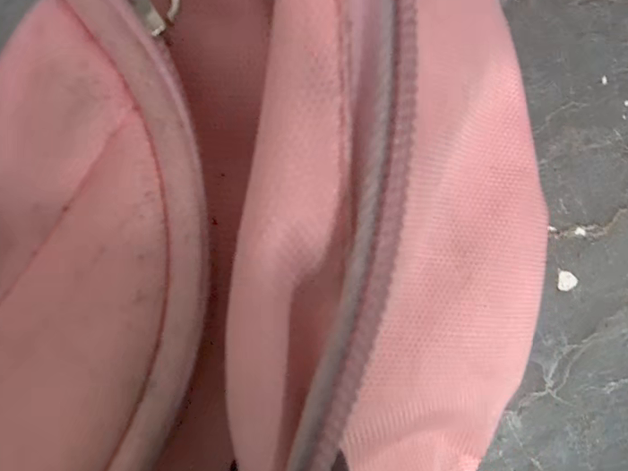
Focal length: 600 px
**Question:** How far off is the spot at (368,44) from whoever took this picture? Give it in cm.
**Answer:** Looks like 8.0 centimetres.

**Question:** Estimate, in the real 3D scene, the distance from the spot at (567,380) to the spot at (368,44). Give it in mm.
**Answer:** Straight line: 182 millimetres.

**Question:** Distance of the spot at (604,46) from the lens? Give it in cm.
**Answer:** Estimated at 21.4 centimetres.

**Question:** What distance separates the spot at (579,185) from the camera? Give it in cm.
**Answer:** It's about 21.8 centimetres away.

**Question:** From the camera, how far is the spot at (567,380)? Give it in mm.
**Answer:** 226 millimetres or so.

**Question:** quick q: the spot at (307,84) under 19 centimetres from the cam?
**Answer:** yep

